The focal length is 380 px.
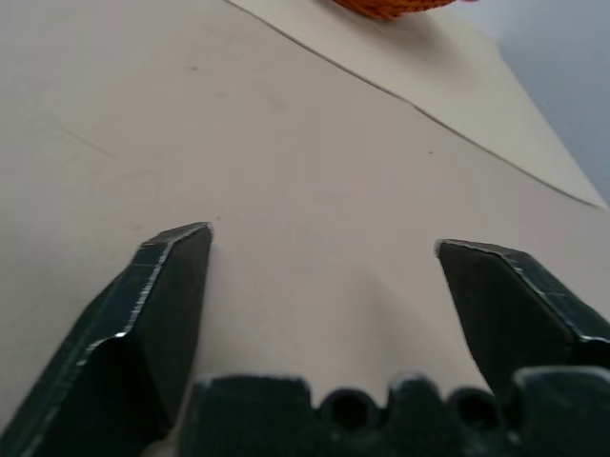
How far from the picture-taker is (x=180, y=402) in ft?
0.235

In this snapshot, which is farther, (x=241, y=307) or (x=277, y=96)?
(x=277, y=96)

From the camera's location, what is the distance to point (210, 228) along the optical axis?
109 mm

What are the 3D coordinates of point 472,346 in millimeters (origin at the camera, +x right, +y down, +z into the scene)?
(39, 27, 85)

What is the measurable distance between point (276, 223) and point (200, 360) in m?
0.056

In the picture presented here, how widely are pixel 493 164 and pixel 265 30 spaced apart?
0.187 meters

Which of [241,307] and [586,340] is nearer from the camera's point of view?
[586,340]

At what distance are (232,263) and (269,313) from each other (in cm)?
1.8

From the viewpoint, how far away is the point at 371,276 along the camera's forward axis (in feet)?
0.438

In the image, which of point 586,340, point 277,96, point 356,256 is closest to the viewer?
point 586,340

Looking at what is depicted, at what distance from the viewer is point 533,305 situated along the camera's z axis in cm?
6.4

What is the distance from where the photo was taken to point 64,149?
0.109 meters

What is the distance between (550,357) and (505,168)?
26.0cm

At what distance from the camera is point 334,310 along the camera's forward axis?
0.118 metres

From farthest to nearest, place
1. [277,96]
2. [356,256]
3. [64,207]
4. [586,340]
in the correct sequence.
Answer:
1. [277,96]
2. [356,256]
3. [64,207]
4. [586,340]

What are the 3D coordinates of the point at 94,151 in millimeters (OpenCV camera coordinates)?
(-62, -23, 113)

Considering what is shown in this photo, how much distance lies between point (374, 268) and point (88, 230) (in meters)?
0.092

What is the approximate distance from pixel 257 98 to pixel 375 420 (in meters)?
0.147

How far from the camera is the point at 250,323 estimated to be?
10.2cm

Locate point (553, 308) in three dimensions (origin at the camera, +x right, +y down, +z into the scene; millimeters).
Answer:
(42, 13, 61)

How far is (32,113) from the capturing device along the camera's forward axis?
110mm

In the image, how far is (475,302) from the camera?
84mm

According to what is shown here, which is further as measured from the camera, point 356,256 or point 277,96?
point 277,96
